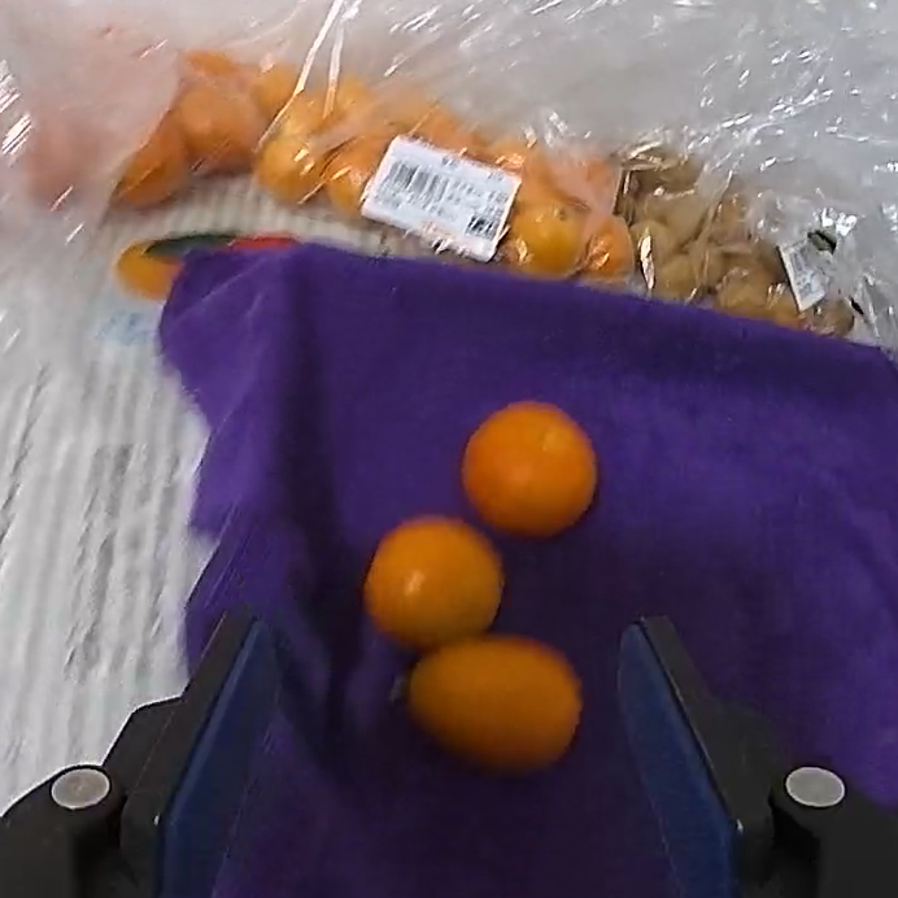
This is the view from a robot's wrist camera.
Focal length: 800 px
<question>Which way should the purple cloth at (720, 439) slide to reach the nearer side edge of the photo, left or right?</question>
<answer>Right</answer>
<question>For someone facing the lens head-on, which arm, left or right, would have to reach across their body to touch the purple cloth at (720, 439)?</question>
<answer>Right</answer>
